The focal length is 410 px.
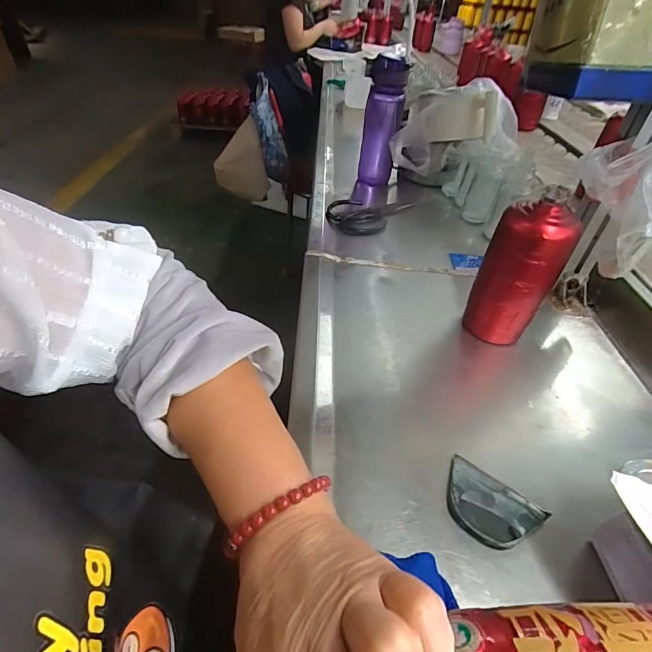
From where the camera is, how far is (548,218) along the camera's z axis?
0.431m

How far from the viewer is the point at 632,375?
50.5cm

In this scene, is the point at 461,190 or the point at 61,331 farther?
the point at 461,190

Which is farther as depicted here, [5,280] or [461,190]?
[461,190]

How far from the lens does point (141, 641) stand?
0.816 ft

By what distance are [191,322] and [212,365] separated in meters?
0.032

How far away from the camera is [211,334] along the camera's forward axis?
0.273 meters

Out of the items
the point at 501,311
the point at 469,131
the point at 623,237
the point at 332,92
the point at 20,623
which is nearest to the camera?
the point at 20,623

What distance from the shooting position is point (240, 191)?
58.43 inches

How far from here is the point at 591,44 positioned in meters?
0.389

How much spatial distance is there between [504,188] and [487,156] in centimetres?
8.1

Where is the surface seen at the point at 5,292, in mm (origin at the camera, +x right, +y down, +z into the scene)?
(-156, -16, 198)

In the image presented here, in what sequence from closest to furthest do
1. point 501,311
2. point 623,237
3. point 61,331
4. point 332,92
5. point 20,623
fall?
point 20,623
point 61,331
point 623,237
point 501,311
point 332,92

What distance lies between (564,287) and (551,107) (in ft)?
3.499

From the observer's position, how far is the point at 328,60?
2.157m

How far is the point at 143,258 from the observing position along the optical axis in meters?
0.274

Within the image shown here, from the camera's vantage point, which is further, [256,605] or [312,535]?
[312,535]

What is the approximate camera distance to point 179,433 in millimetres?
265

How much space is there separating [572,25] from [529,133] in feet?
3.243

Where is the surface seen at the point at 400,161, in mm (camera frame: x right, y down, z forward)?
(155, -344, 851)

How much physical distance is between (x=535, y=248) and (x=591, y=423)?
197 millimetres

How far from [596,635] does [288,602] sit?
13.0cm

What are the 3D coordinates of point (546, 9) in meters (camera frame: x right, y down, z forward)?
(0.232, -0.332, 0.426)
